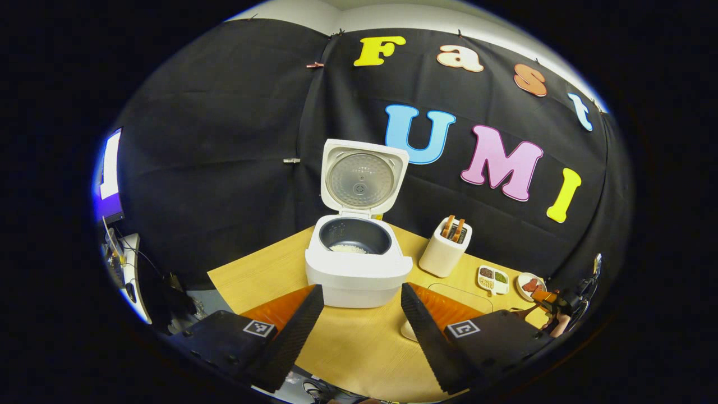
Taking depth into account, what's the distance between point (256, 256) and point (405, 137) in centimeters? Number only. 81.6
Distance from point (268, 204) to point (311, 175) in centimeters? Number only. 32.7
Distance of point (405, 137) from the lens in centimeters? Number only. 75.1
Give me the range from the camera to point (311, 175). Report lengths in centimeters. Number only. 104.3
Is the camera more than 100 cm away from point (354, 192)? no
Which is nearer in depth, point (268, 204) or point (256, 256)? point (256, 256)
